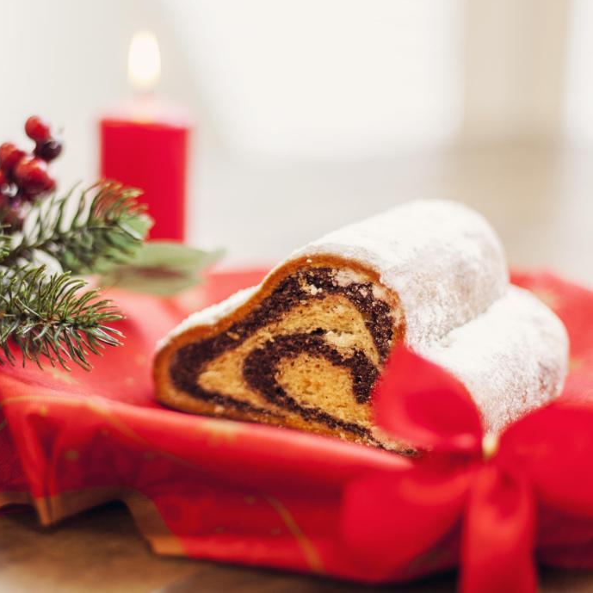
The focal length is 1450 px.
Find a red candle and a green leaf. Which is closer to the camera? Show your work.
Red candle: at (148, 145), depth ≈ 74.3 cm
Green leaf: at (162, 268), depth ≈ 67.1 cm
Compare the depths: 67.1 < 74.3
Closer to the camera: green leaf
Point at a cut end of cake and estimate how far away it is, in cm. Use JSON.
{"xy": [289, 352], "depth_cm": 57.3}
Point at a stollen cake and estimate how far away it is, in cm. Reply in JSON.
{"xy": [360, 324], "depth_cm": 55.7}
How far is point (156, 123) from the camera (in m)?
0.75
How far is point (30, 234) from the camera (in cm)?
59.9
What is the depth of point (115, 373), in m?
0.61
